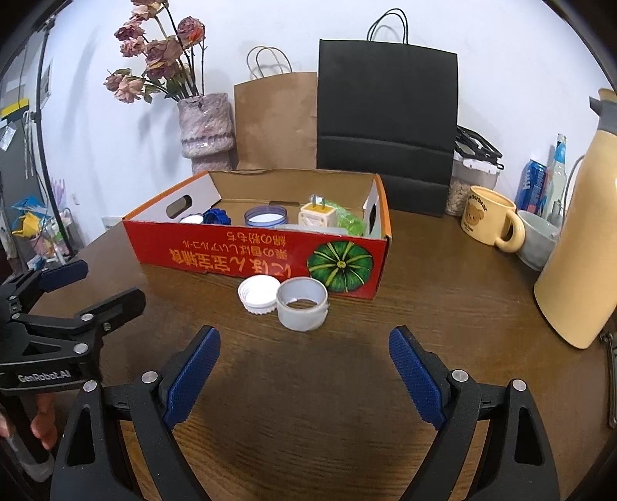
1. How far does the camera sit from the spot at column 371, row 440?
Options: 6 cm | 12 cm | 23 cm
12 cm
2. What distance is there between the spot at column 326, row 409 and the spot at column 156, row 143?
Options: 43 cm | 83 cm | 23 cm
83 cm
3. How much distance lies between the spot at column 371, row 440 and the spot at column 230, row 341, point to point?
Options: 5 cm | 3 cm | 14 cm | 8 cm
14 cm
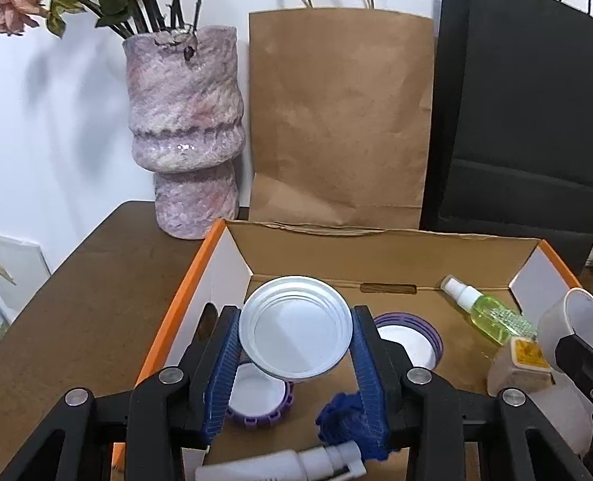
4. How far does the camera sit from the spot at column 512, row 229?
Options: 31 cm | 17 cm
31 cm
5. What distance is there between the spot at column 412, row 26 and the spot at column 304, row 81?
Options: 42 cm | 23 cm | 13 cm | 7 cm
13 cm
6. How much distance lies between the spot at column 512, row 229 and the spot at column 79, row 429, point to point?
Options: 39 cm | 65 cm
39 cm
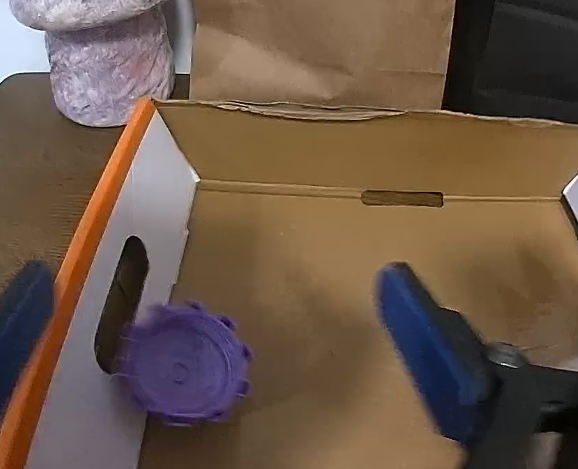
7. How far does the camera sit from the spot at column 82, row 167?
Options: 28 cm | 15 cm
28 cm
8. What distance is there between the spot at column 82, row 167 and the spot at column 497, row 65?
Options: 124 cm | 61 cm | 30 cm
30 cm
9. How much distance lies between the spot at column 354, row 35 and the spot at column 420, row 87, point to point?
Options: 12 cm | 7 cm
7 cm
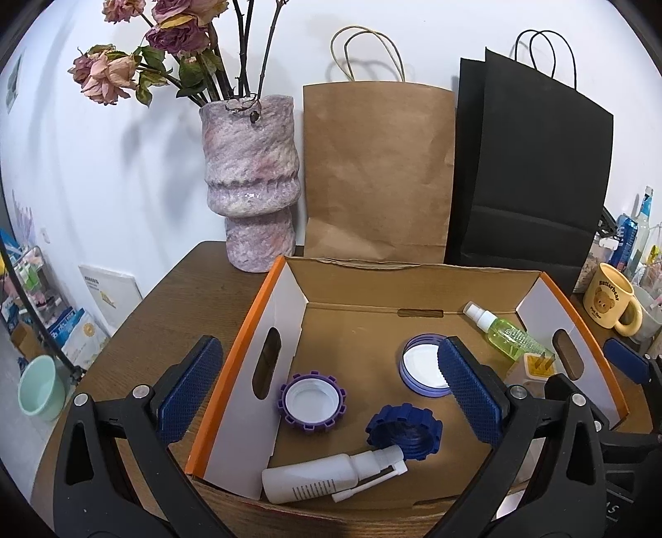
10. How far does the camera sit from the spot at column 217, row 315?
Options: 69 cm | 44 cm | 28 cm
28 cm
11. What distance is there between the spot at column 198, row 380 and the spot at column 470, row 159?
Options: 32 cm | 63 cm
32 cm
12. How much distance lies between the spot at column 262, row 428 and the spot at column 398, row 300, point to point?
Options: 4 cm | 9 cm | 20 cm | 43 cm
20 cm
